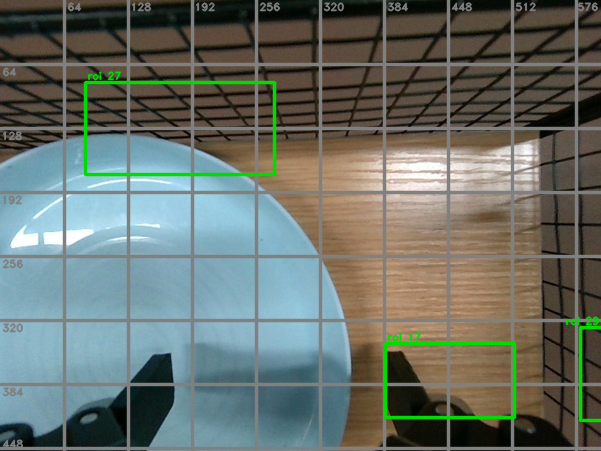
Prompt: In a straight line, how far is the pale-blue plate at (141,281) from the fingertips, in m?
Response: approximately 0.069 metres

